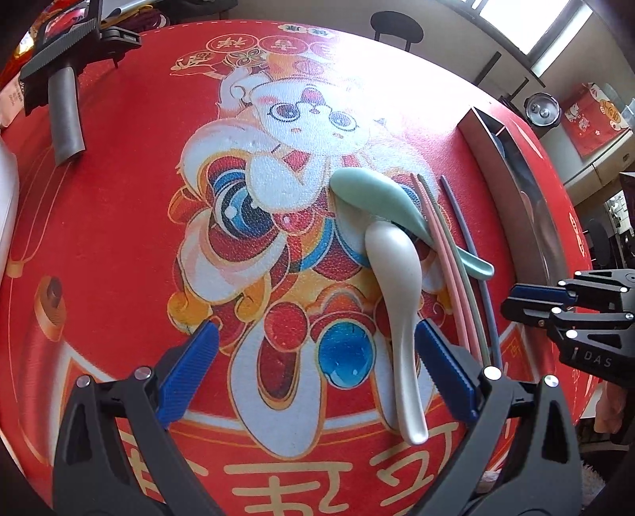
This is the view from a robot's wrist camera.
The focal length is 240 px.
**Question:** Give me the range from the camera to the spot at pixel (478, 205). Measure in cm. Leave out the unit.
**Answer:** 21.3

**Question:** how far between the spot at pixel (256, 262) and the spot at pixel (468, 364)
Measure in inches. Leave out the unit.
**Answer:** 4.7

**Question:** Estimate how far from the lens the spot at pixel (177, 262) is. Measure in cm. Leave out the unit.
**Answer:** 12.6

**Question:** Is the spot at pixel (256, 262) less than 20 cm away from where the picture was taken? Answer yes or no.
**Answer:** yes

